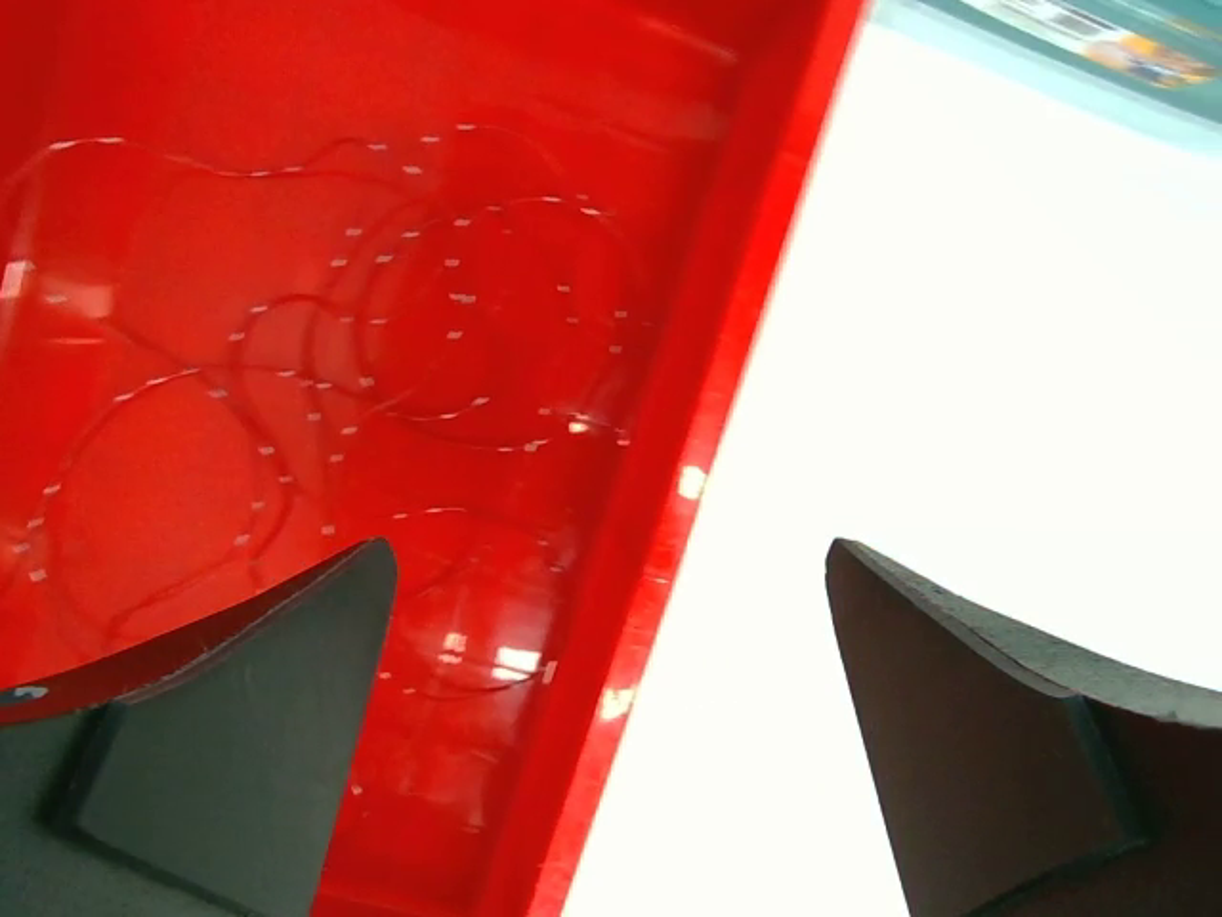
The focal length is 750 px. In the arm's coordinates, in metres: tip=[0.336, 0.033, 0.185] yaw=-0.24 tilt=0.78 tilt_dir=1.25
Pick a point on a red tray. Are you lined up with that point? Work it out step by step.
Red tray: at (409, 272)
Spot straight below the gripper: (580, 468)
Error right in the image ≈ -0.068 m
Error up in the image ≈ 0.081 m
Image right, in the arm's axes = (cos(yaw), sin(yaw)) = (cos(-0.24), sin(-0.24)) = (0.971, -0.238)
Image up, in the arm's axes = (-sin(yaw), cos(yaw)) = (0.238, 0.971)
Move = error right * image right + error up * image up = -0.068 * (0.971, -0.238) + 0.081 * (0.238, 0.971) = (-0.047, 0.095) m
New position = tip + move = (0.336, 0.033) + (-0.047, 0.095) = (0.289, 0.128) m
Distance to move = sqrt((-0.047)^2 + 0.095^2) = 0.106 m
Lined up (within 0.02 m)? 0.106 >= 0.02, so no
